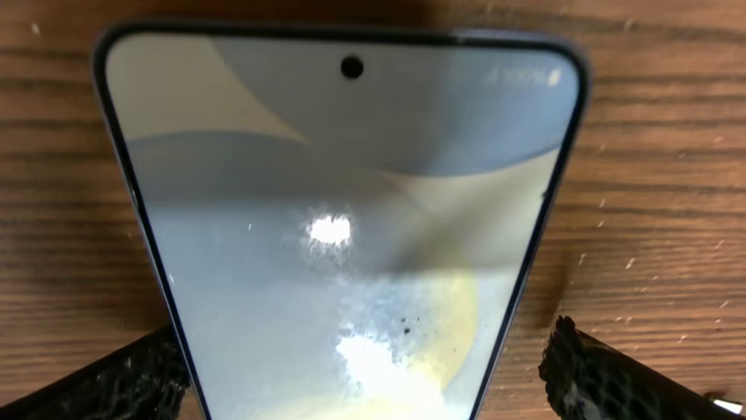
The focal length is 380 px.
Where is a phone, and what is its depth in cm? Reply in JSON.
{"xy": [343, 156], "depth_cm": 6.7}
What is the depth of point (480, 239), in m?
0.077
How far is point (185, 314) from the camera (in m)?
0.083
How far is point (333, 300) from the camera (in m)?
0.083
